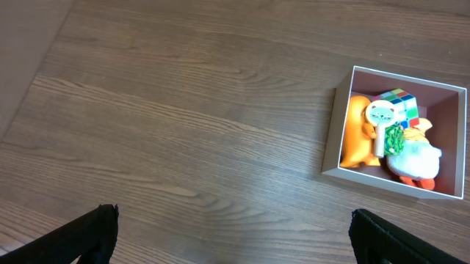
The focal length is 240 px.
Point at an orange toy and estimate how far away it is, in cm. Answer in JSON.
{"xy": [360, 136], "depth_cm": 42.2}
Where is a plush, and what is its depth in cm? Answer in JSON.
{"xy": [415, 164], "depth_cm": 39.7}
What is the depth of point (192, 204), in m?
0.465
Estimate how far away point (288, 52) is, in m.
0.541
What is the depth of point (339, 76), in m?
0.521
